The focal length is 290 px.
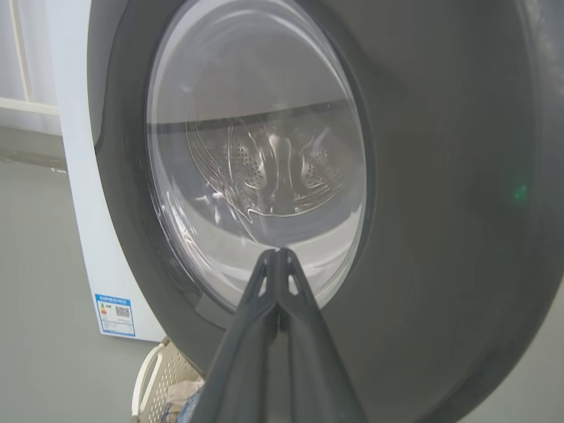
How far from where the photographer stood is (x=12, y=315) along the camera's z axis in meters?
0.597

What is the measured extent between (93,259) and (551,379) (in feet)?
3.440

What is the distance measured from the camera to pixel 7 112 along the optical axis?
1185 millimetres

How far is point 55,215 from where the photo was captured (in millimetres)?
923

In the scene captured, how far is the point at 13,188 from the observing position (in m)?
1.013

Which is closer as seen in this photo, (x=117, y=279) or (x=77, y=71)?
(x=77, y=71)

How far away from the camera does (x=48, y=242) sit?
0.811 meters

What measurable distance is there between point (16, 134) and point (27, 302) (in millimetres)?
989

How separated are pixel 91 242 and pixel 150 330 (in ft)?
0.697

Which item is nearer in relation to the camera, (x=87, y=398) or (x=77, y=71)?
(x=77, y=71)

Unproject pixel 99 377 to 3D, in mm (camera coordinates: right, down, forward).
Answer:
(-331, 302, 528)

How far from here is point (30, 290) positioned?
25.99 inches

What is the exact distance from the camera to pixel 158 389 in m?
0.445

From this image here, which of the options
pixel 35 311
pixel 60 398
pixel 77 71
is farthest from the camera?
pixel 35 311

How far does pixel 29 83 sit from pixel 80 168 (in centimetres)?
105.0

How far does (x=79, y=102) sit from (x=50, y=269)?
55.7cm

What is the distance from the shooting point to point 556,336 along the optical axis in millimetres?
811

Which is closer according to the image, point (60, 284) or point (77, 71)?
point (77, 71)

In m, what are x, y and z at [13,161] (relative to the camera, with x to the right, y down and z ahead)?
(-1.114, -0.208, 1.177)

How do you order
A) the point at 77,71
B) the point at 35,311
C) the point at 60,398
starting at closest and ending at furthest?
the point at 77,71
the point at 60,398
the point at 35,311

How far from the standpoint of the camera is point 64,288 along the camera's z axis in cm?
68.1

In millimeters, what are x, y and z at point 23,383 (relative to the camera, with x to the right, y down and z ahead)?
(-447, 299, 491)

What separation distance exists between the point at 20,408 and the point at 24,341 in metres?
0.140
